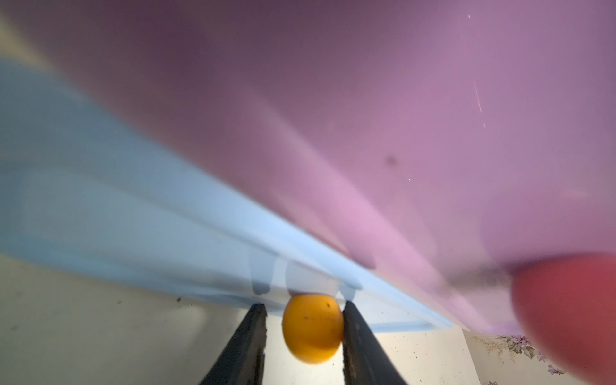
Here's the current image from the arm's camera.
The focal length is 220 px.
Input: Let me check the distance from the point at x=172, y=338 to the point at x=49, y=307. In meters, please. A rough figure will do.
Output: 0.04
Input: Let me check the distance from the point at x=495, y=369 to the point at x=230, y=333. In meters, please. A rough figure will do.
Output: 0.70
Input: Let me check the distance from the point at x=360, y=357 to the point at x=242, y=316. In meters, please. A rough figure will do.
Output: 0.06
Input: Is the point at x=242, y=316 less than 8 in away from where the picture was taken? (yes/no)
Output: yes
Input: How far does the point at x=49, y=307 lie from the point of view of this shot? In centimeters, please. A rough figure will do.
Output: 6
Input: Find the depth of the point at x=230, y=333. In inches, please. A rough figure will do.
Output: 4
